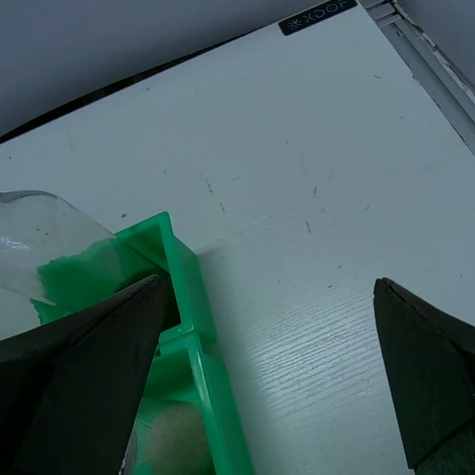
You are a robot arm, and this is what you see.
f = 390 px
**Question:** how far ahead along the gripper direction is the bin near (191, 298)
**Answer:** Approx. 9.0 cm.

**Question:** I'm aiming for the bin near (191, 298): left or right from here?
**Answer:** Left.

